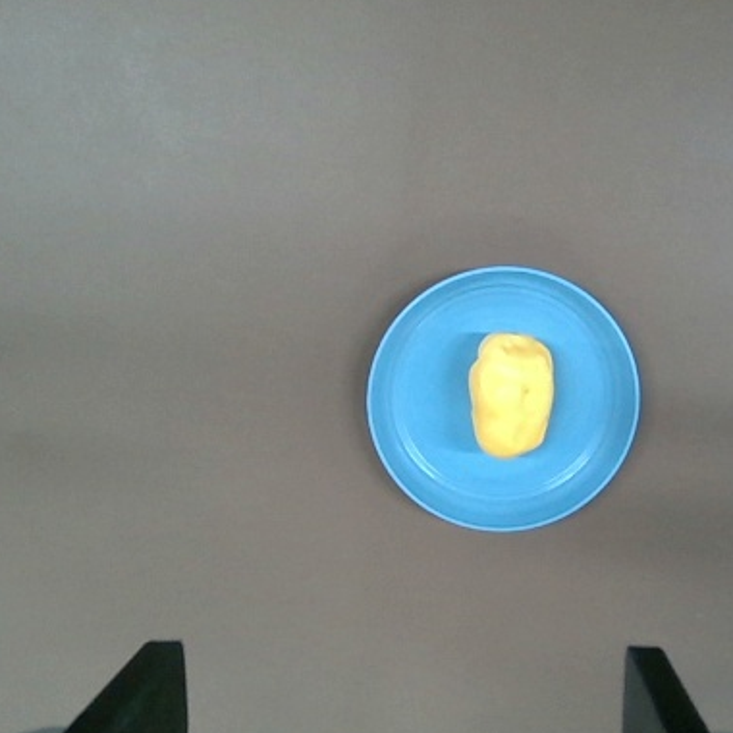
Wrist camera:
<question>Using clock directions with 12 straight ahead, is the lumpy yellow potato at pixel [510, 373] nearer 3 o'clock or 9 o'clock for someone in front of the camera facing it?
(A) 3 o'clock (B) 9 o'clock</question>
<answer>B</answer>
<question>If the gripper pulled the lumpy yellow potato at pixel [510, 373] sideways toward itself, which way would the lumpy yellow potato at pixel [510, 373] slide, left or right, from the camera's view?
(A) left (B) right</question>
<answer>A</answer>
